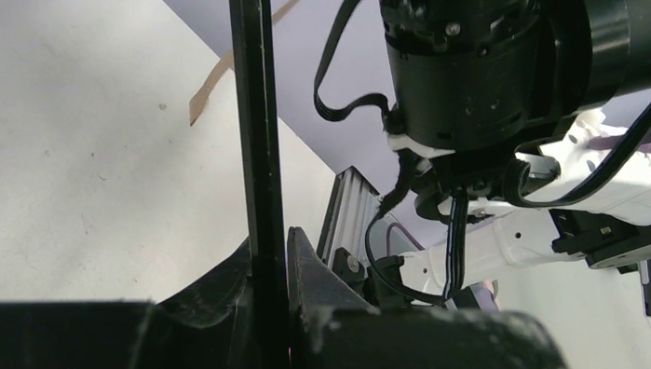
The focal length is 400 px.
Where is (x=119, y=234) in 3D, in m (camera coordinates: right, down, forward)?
(-0.220, 0.053, 0.413)

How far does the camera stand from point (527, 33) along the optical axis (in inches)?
6.00

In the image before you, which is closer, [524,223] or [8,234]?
[8,234]

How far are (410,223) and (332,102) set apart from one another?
334 mm

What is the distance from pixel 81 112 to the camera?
1.438 ft

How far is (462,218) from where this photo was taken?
0.714 ft

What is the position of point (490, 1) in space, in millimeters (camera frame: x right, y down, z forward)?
(54, -60, 137)

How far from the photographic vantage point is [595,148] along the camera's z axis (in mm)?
267

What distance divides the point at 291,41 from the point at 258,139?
664 mm

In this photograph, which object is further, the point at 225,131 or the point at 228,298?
the point at 225,131

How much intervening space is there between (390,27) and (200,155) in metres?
0.442

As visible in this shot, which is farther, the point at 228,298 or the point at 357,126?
the point at 357,126

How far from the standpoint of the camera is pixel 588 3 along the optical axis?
0.148 meters

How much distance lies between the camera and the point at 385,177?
0.854 metres

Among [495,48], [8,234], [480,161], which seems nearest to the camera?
[495,48]

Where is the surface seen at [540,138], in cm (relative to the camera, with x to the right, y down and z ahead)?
(9.8, -2.1, 19.0)

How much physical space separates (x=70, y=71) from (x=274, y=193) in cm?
48.7

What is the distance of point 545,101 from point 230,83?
573 millimetres

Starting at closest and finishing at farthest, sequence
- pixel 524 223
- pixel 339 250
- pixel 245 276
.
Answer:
pixel 245 276 < pixel 524 223 < pixel 339 250

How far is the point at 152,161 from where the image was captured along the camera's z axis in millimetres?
484

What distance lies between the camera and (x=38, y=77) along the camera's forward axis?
1.362ft

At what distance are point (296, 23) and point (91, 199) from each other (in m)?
0.438

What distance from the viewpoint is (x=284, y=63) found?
0.723m
